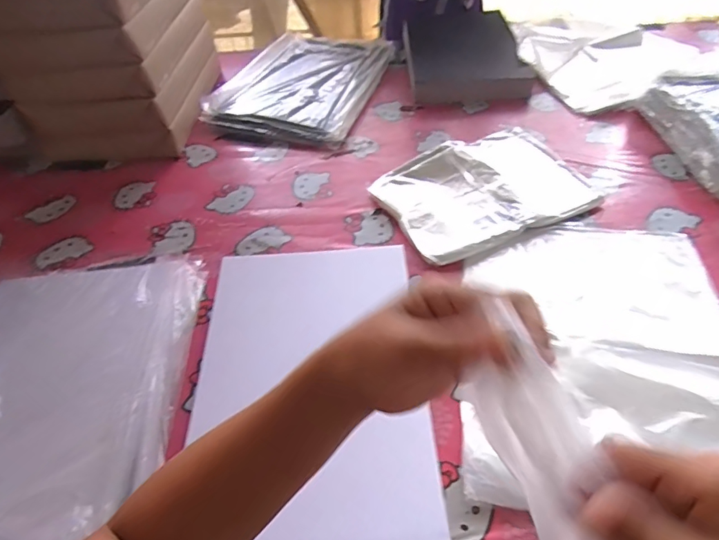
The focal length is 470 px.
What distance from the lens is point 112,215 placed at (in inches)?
32.70

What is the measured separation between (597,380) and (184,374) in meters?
0.49

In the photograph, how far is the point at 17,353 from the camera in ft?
2.01

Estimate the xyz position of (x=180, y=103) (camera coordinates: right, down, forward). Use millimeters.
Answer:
(-359, -334, 955)

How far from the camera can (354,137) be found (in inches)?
37.55

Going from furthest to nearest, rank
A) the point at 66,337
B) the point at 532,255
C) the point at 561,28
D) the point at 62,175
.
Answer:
the point at 561,28, the point at 62,175, the point at 532,255, the point at 66,337

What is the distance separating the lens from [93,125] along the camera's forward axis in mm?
909

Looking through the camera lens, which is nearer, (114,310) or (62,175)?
(114,310)

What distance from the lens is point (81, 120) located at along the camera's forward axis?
35.64 inches

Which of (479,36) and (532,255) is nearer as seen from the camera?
(532,255)

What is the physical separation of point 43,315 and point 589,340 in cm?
71.3

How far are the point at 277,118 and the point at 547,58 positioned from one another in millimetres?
635

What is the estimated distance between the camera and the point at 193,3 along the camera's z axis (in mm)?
1038

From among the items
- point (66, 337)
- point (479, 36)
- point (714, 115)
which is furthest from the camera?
point (479, 36)

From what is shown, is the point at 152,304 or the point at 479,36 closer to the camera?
the point at 152,304

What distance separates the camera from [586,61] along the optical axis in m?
1.08

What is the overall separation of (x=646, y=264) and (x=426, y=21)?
1.08 m

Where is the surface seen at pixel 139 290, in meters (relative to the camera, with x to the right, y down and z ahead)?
(-0.310, 0.029, 0.672)

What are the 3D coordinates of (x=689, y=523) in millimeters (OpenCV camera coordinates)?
(138, 106, 198)

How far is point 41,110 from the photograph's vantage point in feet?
2.91

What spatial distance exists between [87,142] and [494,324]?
96.4 centimetres

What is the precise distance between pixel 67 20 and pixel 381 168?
589mm

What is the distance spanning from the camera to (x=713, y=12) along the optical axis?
1791 mm
